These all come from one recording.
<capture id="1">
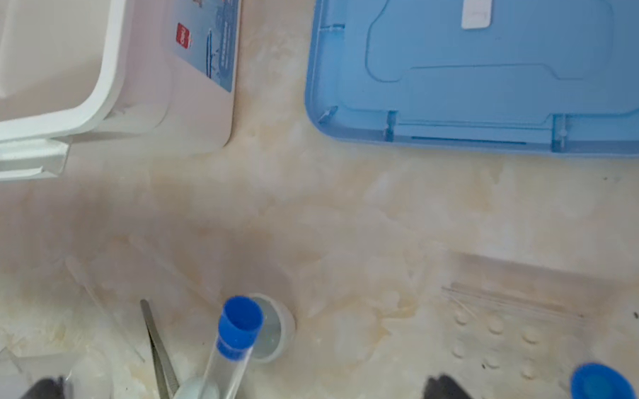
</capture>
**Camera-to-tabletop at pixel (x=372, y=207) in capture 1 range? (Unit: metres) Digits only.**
0.370

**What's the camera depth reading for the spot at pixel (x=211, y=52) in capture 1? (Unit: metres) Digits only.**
0.381

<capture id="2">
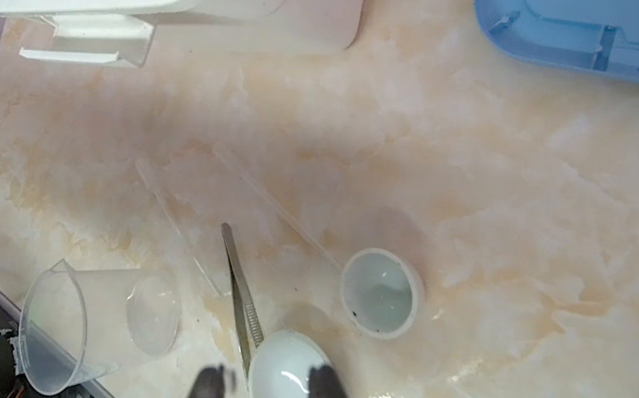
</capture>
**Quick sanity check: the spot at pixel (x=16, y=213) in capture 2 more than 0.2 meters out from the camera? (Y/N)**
Y

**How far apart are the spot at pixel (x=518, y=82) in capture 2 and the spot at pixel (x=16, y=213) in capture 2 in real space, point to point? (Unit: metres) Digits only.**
0.526

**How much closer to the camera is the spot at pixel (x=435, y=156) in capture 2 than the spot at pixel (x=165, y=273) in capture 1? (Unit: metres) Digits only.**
0.119

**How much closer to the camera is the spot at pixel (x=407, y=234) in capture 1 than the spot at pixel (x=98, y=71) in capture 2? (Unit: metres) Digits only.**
0.133

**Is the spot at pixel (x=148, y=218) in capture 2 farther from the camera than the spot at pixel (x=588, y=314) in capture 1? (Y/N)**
Y

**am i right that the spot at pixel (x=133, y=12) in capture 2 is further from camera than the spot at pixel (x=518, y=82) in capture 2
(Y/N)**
N

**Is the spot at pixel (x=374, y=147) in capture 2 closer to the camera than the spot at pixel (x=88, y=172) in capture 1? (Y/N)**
Y

